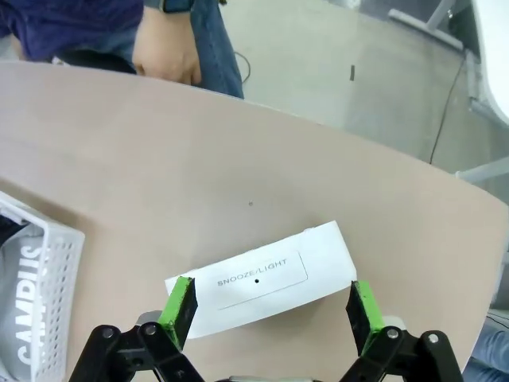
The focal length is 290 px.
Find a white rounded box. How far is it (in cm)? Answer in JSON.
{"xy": [262, 280], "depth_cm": 18.4}
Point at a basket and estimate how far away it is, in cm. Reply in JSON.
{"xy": [58, 263], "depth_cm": 21.8}
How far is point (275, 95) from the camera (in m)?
1.157
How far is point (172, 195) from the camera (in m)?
0.266
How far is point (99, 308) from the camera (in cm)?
25.5
